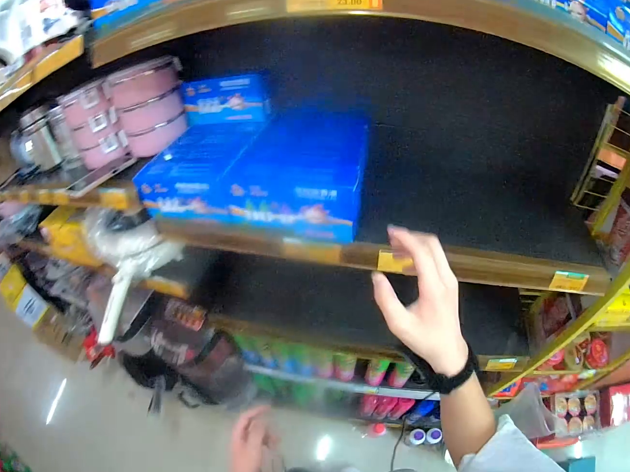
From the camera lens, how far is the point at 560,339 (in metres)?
0.562

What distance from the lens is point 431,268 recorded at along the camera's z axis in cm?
26.4

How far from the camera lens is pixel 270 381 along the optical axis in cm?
110.9

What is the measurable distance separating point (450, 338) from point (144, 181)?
0.506 meters

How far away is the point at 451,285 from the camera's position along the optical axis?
27.4 centimetres

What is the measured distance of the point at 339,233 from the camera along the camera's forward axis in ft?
1.398

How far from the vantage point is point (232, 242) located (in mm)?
497

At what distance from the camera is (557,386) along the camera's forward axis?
89.4cm

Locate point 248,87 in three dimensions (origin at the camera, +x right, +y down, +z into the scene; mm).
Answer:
(-126, -281, 501)

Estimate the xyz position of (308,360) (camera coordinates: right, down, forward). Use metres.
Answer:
(-0.022, 0.399, 0.895)

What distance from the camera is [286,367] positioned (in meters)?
0.948

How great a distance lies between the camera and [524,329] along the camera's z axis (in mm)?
667

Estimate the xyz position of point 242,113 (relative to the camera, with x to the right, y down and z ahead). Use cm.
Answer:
(-14.0, -23.8, 52.7)
